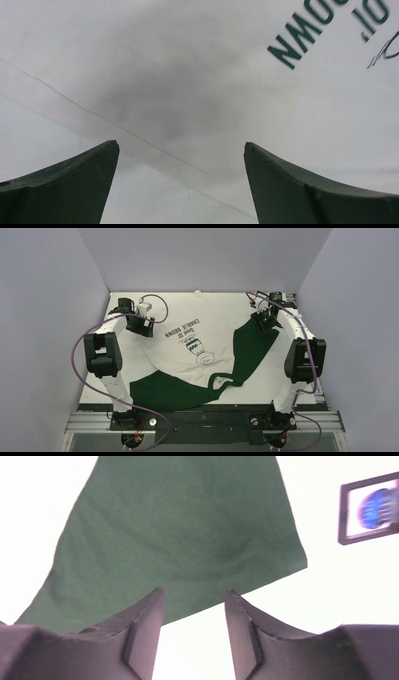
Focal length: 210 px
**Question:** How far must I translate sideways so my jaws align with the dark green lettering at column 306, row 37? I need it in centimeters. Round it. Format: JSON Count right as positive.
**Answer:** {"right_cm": 10}

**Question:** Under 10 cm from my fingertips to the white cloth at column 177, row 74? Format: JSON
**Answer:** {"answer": true}

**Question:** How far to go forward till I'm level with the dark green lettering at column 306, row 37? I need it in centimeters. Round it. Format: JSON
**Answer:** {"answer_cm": 8}

